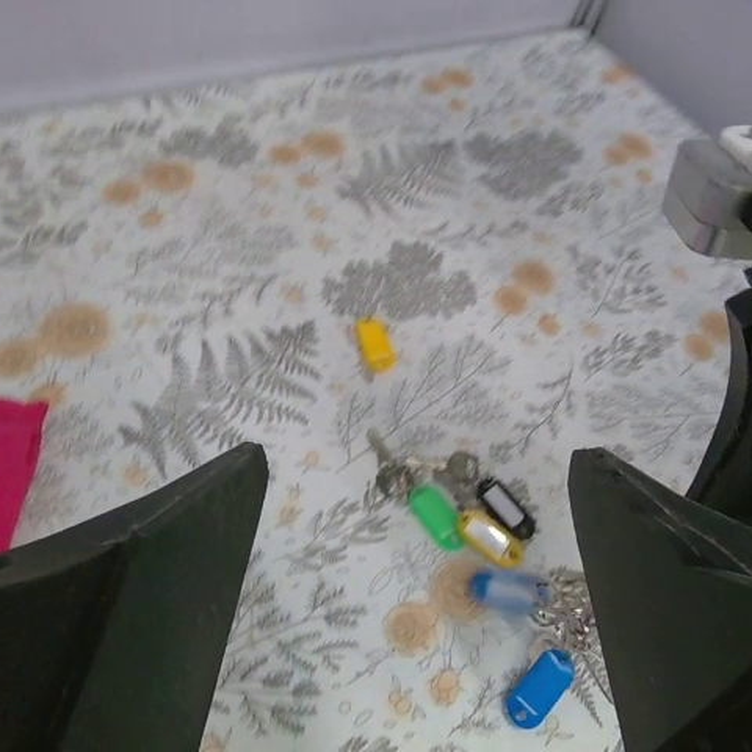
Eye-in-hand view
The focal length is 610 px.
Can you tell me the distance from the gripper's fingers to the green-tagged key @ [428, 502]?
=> 26.0 centimetres
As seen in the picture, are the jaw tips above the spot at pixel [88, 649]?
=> yes
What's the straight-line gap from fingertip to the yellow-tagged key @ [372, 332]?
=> 32.3 centimetres
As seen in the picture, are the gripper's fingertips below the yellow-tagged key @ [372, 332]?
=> yes
